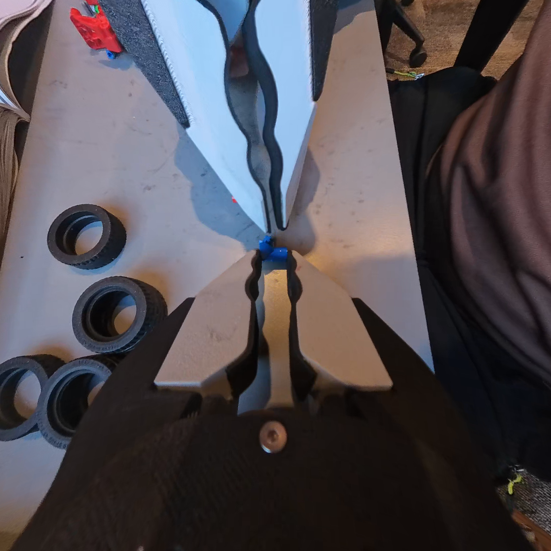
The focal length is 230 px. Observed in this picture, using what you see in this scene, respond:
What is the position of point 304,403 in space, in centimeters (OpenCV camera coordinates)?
(1.7, 7.3, 13.3)

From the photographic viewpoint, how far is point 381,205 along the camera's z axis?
161 mm

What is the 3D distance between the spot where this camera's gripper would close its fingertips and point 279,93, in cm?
8.2

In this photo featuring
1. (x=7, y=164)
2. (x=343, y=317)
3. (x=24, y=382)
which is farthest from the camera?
(x=7, y=164)

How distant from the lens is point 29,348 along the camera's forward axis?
0.15m

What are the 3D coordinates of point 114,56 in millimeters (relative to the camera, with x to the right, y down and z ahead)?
(-140, -190, 201)

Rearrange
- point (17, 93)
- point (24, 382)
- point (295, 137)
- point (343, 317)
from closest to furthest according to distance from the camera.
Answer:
point (343, 317)
point (295, 137)
point (24, 382)
point (17, 93)

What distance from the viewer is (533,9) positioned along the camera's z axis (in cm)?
111.5

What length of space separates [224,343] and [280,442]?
0.03m

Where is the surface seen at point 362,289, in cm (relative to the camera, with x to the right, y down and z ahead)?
(5.6, 0.9, 14.8)

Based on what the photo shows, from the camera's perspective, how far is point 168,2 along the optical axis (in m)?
0.08

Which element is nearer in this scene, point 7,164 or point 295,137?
point 295,137

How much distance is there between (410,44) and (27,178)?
62.50 inches

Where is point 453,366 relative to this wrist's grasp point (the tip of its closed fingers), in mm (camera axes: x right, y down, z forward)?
(163, 98, 60)

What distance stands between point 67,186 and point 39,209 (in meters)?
0.03

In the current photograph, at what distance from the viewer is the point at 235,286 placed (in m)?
0.10

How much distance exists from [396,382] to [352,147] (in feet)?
0.55

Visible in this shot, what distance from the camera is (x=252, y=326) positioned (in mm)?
83

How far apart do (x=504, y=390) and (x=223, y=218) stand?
280 mm

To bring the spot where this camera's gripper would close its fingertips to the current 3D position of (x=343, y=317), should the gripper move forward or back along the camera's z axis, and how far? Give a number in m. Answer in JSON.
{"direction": "back", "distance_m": 0.066}

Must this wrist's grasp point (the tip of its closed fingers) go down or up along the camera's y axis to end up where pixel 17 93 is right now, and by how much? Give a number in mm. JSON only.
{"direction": "up", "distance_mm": 141}

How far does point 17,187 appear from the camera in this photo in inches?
6.88

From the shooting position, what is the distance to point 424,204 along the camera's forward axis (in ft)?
0.81

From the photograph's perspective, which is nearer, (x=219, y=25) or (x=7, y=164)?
(x=219, y=25)

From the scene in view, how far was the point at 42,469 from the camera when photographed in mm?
129

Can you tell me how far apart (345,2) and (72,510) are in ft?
1.14

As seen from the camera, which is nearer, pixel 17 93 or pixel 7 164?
pixel 7 164
